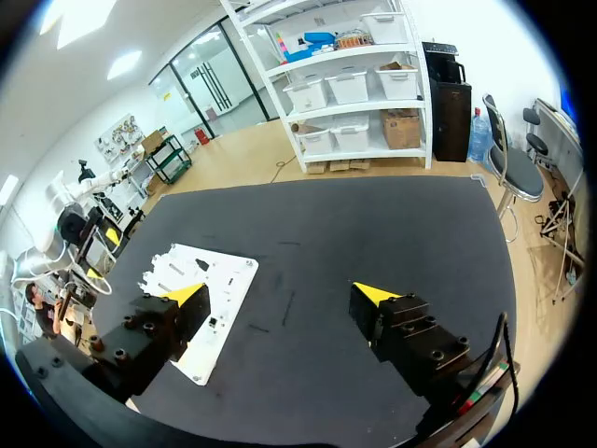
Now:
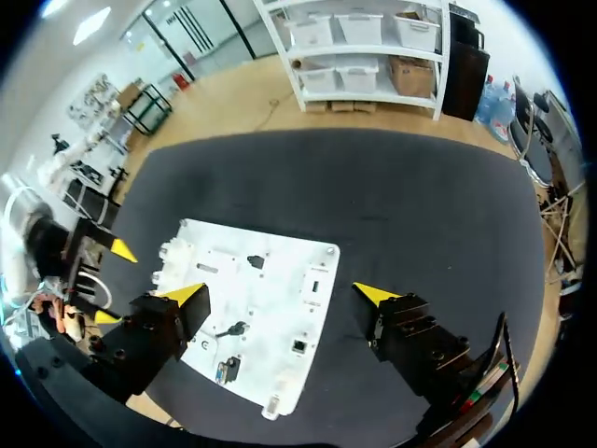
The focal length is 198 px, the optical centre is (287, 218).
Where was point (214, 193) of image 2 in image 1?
[198, 228]
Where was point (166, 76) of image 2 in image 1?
[188, 129]
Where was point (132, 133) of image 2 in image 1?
[153, 178]
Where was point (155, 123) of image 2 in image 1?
[175, 173]
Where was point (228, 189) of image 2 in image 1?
[207, 226]
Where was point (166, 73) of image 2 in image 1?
[188, 126]
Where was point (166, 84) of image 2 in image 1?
[188, 137]
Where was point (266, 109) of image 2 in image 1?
[273, 169]
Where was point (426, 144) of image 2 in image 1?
[352, 185]
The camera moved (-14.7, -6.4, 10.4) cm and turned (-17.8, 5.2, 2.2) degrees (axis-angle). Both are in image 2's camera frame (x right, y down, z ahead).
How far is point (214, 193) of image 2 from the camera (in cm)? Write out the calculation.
Same point in image 1: (198, 228)
Lens distortion: too large to triangulate
Depth ≈ 35.8 cm
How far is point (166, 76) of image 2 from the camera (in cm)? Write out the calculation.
Same point in image 1: (188, 129)
Lens distortion: too large to triangulate
Depth ≈ 241.9 cm
